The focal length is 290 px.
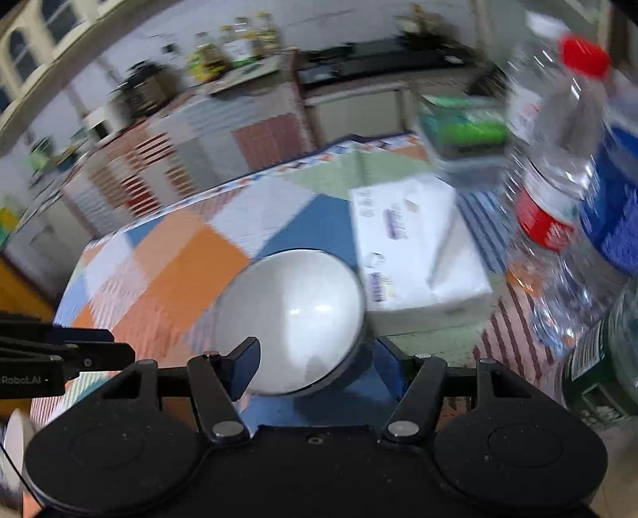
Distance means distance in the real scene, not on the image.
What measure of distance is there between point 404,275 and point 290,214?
0.192m

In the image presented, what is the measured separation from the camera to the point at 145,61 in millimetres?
995

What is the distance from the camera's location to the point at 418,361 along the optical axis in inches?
3.74

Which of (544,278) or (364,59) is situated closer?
(544,278)

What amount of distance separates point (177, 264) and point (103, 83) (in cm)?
158.4

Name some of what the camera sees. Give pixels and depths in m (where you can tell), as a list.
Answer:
- white bowl (295, 319)
- clear plastic bottles (558, 191)
- white tissue box (415, 255): 0.201 m

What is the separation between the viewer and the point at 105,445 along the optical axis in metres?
0.042

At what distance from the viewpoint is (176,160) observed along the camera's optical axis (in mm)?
1116

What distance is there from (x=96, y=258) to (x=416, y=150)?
23.06 inches

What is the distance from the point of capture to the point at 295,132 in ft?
3.502

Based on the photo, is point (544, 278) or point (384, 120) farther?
point (384, 120)

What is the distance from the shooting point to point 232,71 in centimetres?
105.2

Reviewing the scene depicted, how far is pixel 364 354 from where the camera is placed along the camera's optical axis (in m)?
0.223

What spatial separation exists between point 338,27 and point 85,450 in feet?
5.088

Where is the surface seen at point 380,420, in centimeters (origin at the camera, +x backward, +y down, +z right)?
(-18.9, 10.0, 4.7)

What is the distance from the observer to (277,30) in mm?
1018

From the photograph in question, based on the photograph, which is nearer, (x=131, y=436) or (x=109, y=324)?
(x=131, y=436)

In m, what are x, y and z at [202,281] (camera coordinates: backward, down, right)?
(-0.330, 0.004, -0.128)
